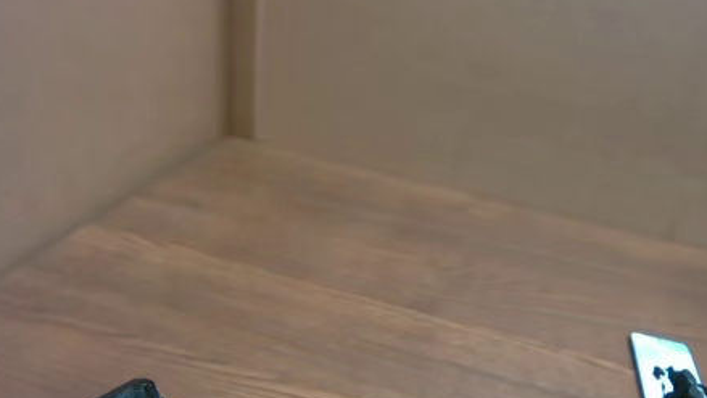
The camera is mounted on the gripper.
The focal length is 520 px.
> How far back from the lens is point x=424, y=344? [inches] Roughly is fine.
Roughly 24 in from the viewpoint.
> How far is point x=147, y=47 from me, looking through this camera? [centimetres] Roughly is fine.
The depth is 84 cm.
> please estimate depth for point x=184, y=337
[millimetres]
It's 594 mm away.
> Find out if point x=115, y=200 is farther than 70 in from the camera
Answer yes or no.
No.
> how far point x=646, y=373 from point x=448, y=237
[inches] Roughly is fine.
~14 in
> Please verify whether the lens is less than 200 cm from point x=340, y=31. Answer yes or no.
Yes.
